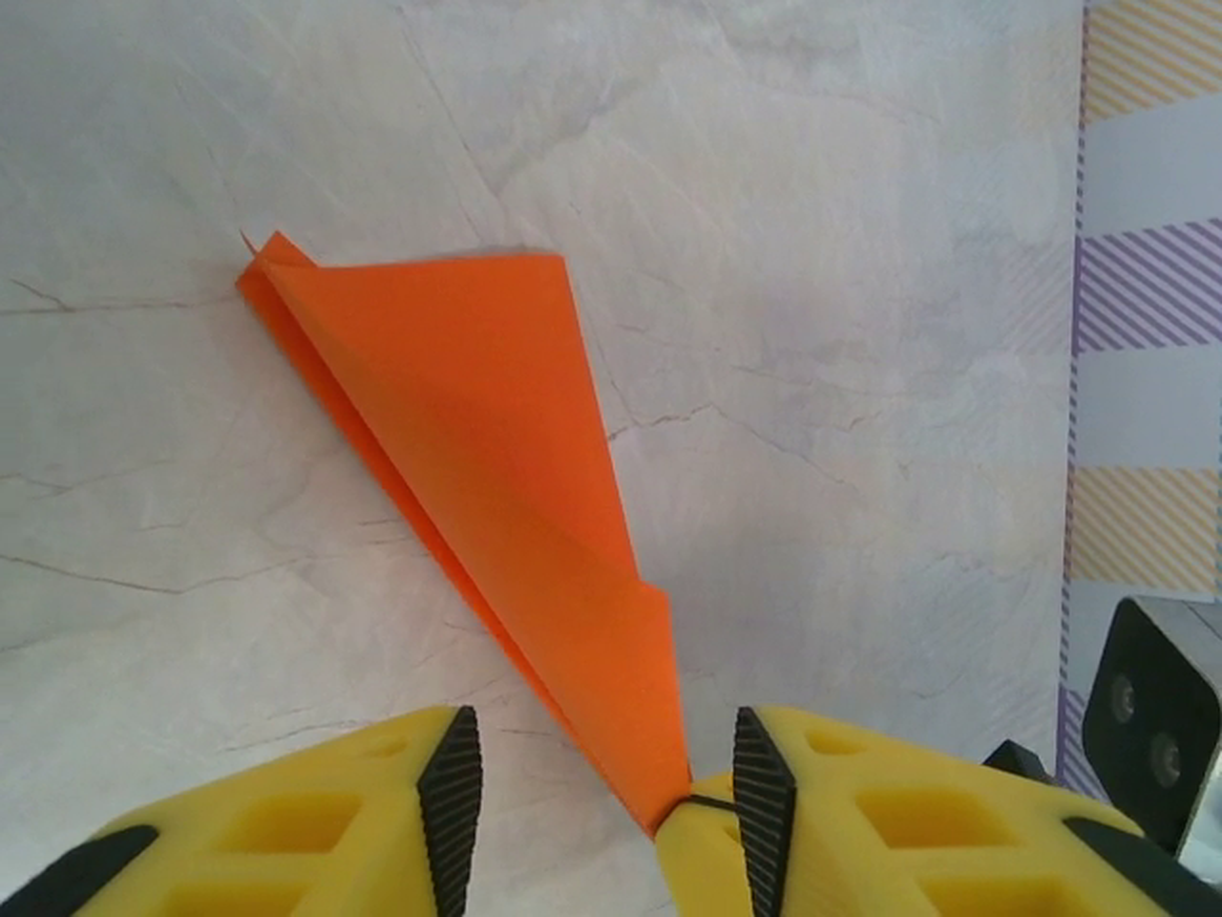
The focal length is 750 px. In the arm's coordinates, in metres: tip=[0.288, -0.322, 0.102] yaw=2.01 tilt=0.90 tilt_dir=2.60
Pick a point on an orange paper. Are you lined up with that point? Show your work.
Orange paper: at (447, 367)
Spot straight below the gripper: (306, 638)
Offset right in the picture ≈ 0.031 m
Offset up in the picture ≈ 0.056 m
Picture right, in the arm's axes = (cos(yaw), sin(yaw)) = (cos(2.01), sin(2.01)) = (-0.425, 0.905)
Picture up, in the arm's axes = (-sin(yaw), cos(yaw)) = (-0.905, -0.425)
Move = offset right * picture right + offset up * picture up = 0.031 * (-0.425, 0.905) + 0.056 * (-0.905, -0.425) = (-0.064, 0.004) m
Goal = tip + move = (0.288, -0.322) + (-0.064, 0.004) = (0.224, -0.318) m
Length of the move = sqrt((-0.064)^2 + 0.004^2) = 0.064 m
Lined up (within 0.02 m)? 0.064 >= 0.02, so no
